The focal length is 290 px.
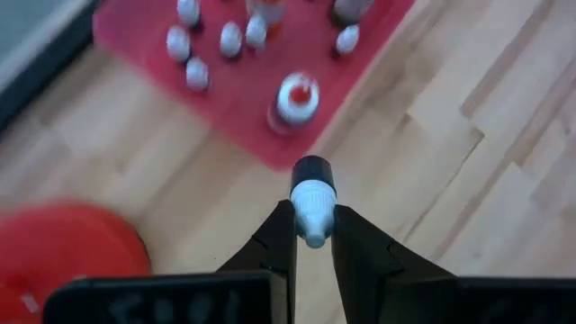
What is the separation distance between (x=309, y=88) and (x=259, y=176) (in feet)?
0.397

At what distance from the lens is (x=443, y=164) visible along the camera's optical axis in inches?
12.45

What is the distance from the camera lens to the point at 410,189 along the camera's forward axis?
1.019 ft

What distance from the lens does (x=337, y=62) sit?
0.301 meters

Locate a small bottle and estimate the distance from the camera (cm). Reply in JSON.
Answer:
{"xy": [312, 200], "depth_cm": 10.0}

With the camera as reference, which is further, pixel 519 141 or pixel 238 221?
pixel 519 141

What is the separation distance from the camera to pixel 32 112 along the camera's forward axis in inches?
10.21

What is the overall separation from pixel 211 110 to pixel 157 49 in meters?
0.076

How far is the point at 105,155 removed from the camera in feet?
0.879

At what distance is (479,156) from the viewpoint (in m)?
0.323

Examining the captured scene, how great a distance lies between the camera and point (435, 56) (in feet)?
1.041

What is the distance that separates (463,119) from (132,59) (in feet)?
1.140

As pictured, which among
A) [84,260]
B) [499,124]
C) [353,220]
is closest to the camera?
[353,220]

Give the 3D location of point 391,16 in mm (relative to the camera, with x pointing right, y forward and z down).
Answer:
(109, 310, -159)

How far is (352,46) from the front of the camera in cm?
27.1

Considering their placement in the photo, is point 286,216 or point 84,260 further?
point 84,260

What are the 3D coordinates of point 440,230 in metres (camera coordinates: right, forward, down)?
(0.163, 0.314, 0.072)

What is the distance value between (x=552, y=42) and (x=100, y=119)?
49.8 centimetres
